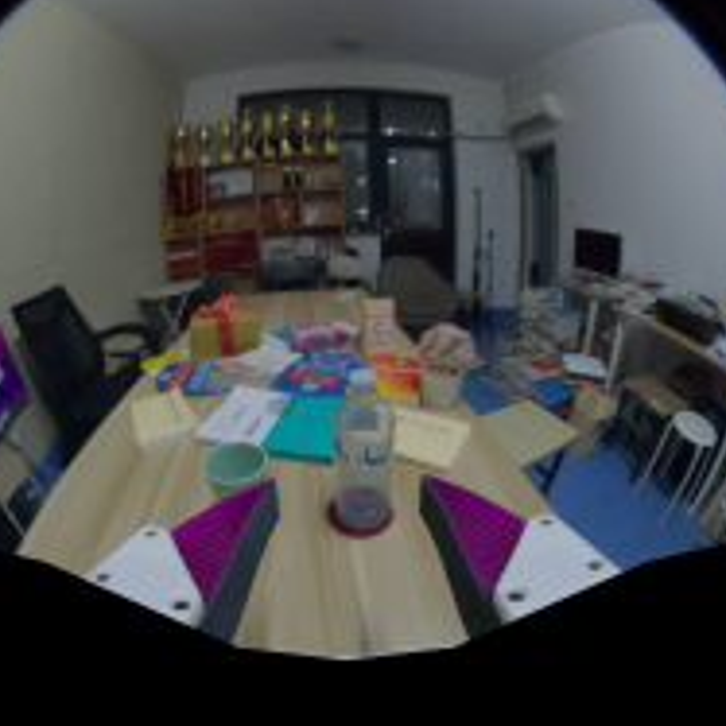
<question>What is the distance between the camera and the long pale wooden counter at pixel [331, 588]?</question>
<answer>0.323 m</answer>
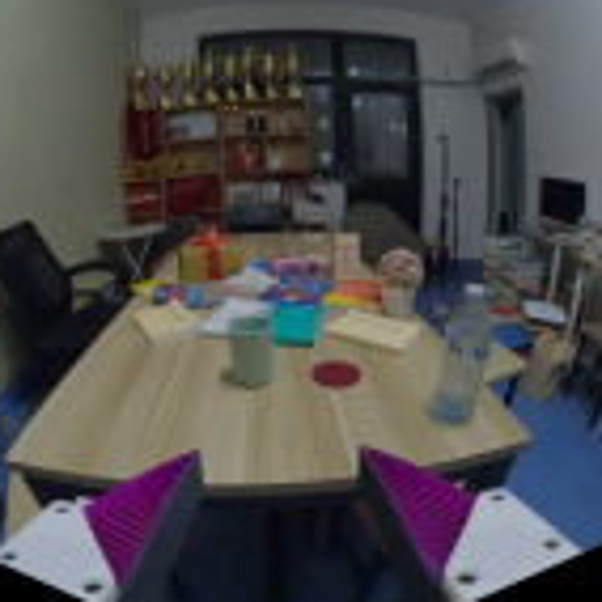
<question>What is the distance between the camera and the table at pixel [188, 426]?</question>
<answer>0.531 m</answer>
